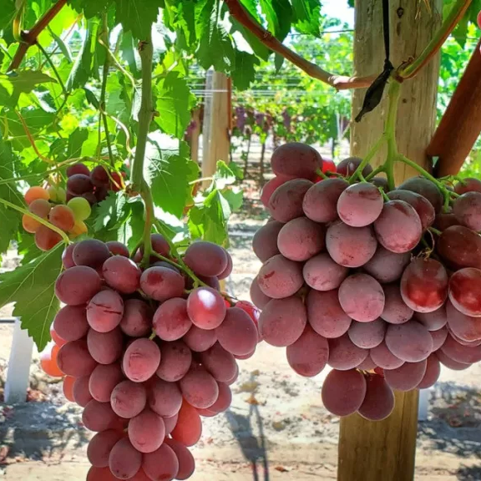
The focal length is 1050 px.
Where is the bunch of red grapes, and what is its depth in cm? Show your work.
Location: (68, 203)
Opposite edges: (29, 232), (118, 171)
Apparent size = √((118 - 29)² + (232 - 171)²) = 108 px
Real size ≈ 8.4 cm
Depth = focal length × real size / apparent size = 1050 × 8.4 / 108 = 81.7 cm
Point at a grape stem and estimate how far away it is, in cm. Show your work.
Location: (141, 142)
Opposite edges: (144, 265), (149, 24)
Apparent size = √((149 - 144)² + (265 - 24)²) = 241 px
Real size ≈ 15.6 cm
Depth = focal length × real size / apparent size = 1050 × 15.6 / 241 = 68.0 cm
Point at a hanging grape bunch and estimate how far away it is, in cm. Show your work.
Location: (148, 351)
Opposite edges: (144, 478), (153, 235)
Apparent size = √((153 - 144)² + (478 - 235)²) = 243 px
Real size ≈ 13.8 cm
Depth = focal length × real size / apparent size = 1050 × 13.8 / 243 = 59.6 cm
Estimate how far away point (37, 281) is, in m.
0.723
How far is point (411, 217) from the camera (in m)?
0.529
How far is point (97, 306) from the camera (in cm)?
58.6
